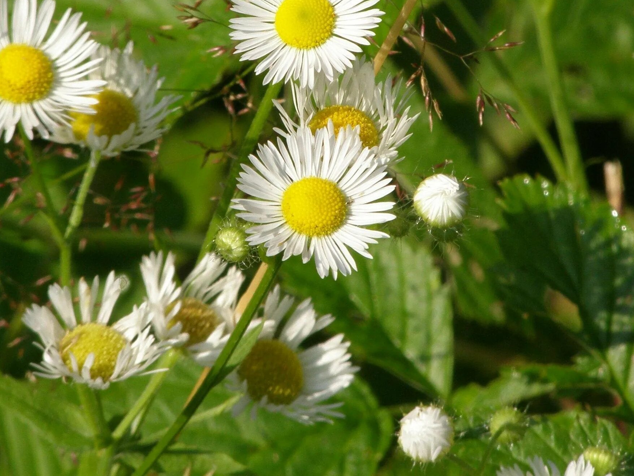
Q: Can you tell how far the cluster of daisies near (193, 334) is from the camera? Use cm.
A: 15
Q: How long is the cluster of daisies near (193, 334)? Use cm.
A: 4
